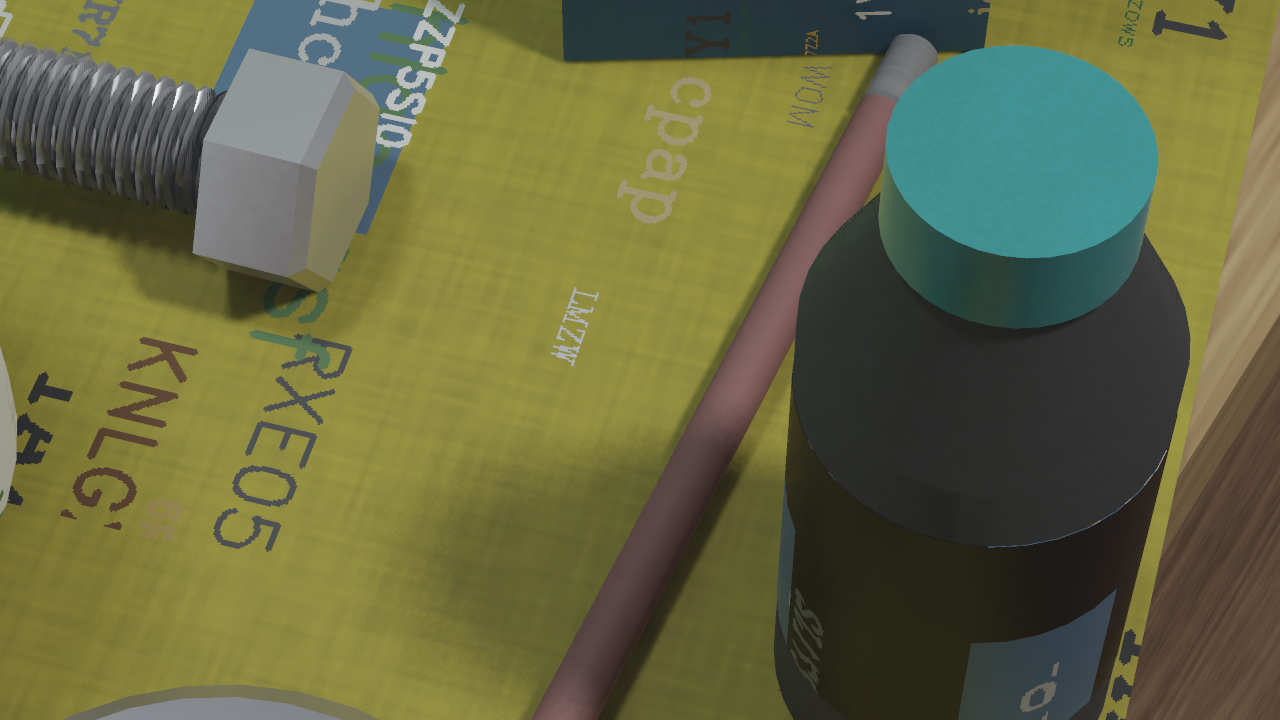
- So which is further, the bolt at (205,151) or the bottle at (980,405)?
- the bolt
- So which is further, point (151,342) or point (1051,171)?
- point (151,342)
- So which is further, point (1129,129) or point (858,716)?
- point (858,716)
